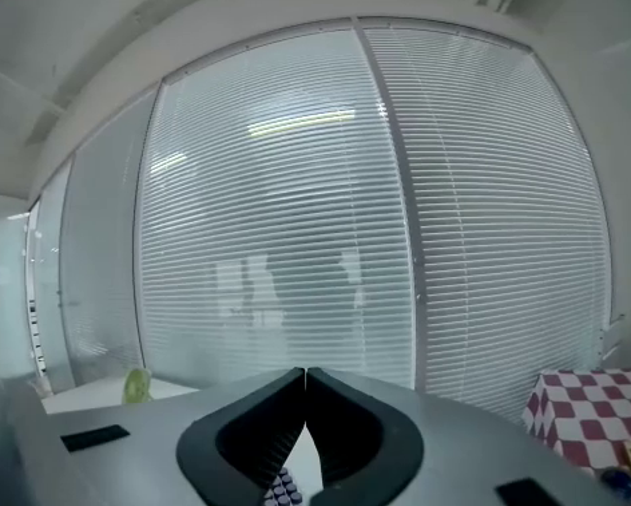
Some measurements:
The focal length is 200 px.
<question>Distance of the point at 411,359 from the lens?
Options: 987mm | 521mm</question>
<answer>521mm</answer>
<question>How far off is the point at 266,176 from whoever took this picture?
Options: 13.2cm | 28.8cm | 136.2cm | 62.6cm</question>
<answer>62.6cm</answer>
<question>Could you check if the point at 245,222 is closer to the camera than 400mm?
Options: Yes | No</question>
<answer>No</answer>
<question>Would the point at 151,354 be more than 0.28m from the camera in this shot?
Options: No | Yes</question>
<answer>Yes</answer>
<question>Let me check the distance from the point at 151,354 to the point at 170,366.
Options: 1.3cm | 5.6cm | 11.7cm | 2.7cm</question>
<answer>11.7cm</answer>
